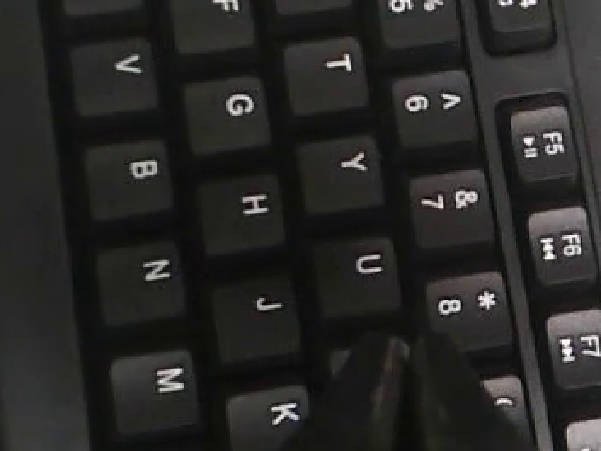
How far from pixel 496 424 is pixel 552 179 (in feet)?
0.237

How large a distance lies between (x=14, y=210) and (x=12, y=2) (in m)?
0.038

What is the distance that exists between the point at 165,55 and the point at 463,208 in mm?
61

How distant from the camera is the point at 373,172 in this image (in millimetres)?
152

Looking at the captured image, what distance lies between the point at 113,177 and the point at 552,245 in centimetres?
8.0

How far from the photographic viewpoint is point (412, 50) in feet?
0.503

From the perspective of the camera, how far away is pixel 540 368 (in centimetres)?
14.9

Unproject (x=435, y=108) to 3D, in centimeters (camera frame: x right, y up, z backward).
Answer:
(2.5, 2.2, -15.2)

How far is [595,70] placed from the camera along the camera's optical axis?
15.3cm

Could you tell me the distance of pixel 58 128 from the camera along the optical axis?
158 mm

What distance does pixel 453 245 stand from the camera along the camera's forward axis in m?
0.150

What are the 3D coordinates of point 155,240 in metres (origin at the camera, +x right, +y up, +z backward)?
(-0.026, -0.003, -0.155)

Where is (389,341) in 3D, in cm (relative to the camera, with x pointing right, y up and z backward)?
(1.2, -1.6, -11.2)

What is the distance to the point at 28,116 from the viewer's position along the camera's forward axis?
6.20 inches

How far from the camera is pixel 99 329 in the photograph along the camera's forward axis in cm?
15.4

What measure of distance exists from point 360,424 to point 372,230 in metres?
0.067

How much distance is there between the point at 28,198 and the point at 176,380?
4.2 centimetres

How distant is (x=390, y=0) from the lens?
154mm
